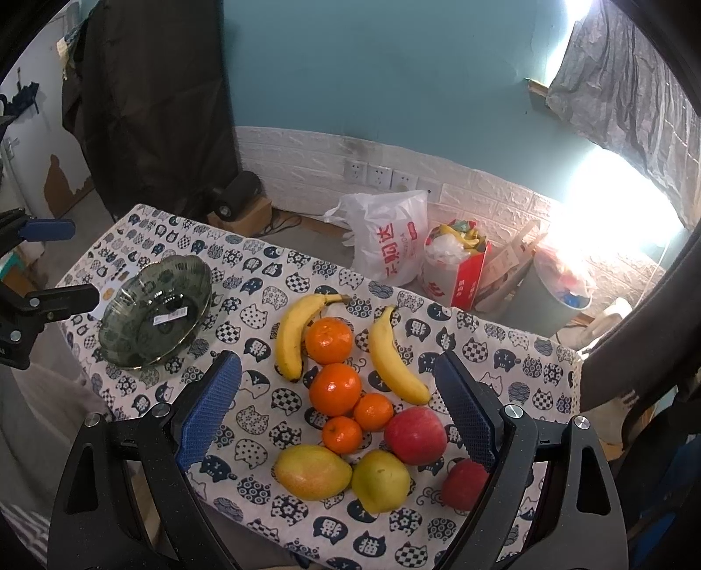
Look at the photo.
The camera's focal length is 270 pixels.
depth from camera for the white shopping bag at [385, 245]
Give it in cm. 80.9
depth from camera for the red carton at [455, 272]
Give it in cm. 67.0
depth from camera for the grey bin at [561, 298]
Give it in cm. 54.4
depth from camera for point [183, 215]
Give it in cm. 90.7
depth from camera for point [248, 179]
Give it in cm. 102.1
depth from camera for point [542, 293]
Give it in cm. 58.8
